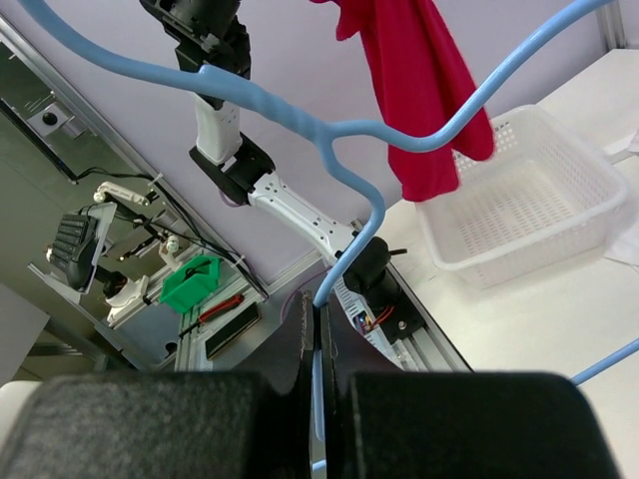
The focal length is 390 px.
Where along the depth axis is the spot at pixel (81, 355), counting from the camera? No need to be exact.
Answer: About 91 inches.
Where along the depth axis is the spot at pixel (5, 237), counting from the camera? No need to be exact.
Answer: About 77 inches.
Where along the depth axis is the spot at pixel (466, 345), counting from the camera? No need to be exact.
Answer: About 22 inches.
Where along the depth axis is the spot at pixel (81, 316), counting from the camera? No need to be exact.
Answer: About 89 inches.
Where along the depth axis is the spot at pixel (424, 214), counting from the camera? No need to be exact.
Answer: About 26 inches.
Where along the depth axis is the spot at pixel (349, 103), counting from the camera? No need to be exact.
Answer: About 34 inches.
